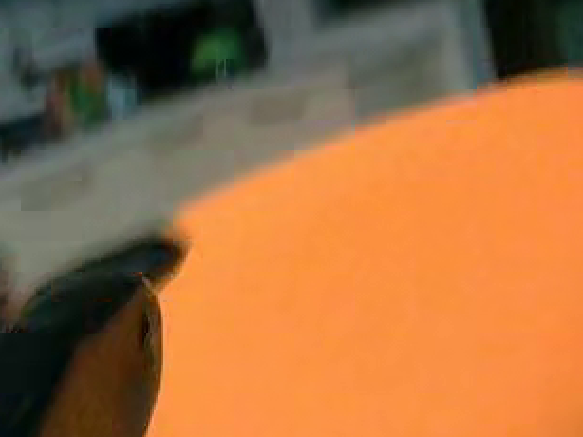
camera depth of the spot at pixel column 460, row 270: 27.4 centimeters
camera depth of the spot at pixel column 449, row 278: 27.4 centimeters
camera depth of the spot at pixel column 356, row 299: 29.4 centimeters
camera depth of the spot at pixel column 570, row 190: 26.5 centimeters
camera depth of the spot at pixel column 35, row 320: 8.1 centimeters
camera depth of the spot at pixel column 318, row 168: 35.9 centimeters
